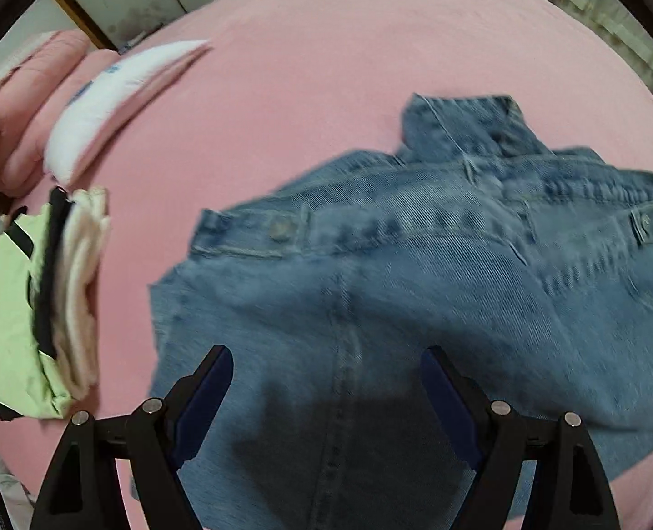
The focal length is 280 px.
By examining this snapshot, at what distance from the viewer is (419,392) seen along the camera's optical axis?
0.429ft

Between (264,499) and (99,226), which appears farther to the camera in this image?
(99,226)

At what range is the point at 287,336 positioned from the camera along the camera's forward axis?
0.164 meters

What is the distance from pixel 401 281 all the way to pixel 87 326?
1.200ft

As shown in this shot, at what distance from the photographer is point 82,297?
0.257 m

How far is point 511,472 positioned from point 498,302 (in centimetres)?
9.8

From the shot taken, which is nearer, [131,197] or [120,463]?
[120,463]

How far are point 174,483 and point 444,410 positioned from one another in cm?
9.0

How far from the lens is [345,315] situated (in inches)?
6.06

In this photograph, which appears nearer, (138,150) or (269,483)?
(269,483)

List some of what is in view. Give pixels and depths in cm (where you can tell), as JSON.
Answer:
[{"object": "rolled pink blanket", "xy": [21, 118]}, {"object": "pink bed", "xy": [325, 59]}, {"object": "denim garment", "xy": [416, 312], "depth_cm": 14.1}, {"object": "white pillow", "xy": [112, 103], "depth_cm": 35.0}]

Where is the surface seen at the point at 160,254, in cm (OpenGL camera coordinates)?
(-17.2, 1.2, -25.3)

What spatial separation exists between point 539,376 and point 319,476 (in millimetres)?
134

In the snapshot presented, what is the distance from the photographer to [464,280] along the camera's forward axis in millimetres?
134

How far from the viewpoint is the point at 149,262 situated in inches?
10.01

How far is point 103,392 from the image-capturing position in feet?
0.738

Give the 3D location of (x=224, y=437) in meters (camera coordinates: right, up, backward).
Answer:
(-0.066, -0.111, -0.147)

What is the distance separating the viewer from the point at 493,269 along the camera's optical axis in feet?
0.420
